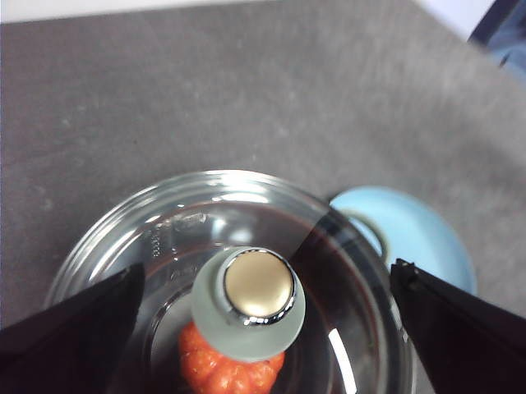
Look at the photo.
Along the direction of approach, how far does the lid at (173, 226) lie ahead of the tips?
Looks like 6.1 in.
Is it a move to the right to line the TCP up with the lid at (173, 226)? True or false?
false
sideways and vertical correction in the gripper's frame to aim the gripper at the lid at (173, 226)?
Shift 3.0 in to the left and 2.1 in down.
